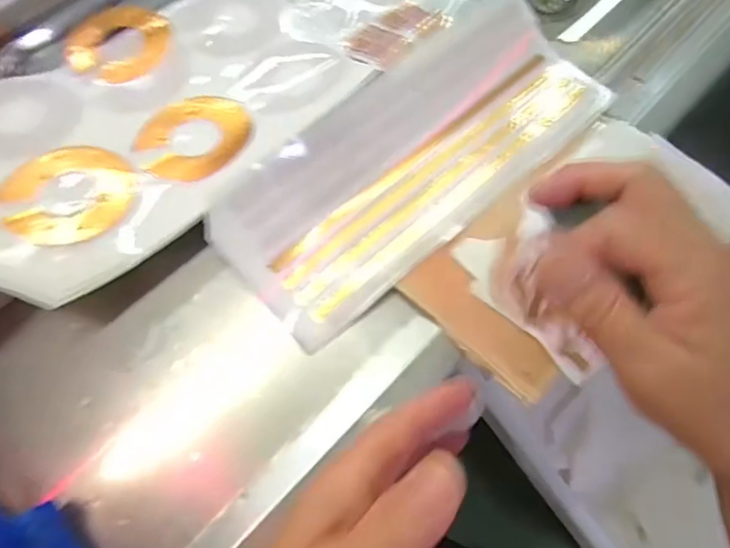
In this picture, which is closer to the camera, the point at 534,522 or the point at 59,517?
the point at 59,517

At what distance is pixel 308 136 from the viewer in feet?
1.24

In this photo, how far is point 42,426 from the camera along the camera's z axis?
32.2cm

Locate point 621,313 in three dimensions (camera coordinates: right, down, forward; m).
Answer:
(0.093, 0.014, 0.174)

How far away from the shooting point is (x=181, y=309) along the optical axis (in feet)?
1.14

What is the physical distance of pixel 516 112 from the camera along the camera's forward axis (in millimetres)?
386

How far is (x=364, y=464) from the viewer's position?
202 mm

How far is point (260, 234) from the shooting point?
35.7 cm

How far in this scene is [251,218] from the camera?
35.8 centimetres

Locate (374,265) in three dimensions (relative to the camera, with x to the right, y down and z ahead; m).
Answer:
(0.007, -0.006, 0.353)

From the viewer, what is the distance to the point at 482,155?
1.247 feet

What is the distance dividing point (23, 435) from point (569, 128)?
17.25 inches

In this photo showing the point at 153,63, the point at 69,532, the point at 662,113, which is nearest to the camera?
the point at 69,532

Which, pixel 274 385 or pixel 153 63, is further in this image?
pixel 153 63

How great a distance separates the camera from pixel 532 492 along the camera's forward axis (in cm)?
87.9

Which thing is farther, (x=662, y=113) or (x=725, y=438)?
(x=662, y=113)

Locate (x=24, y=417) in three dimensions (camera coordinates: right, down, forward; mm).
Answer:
(-217, 92, 323)

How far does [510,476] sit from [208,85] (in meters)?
0.80

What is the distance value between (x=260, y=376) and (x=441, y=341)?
4.95 inches

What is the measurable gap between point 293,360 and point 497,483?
2.128ft

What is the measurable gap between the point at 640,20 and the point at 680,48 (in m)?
0.04

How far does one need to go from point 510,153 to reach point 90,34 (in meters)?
0.38

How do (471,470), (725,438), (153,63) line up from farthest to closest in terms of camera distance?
(471,470) > (153,63) > (725,438)
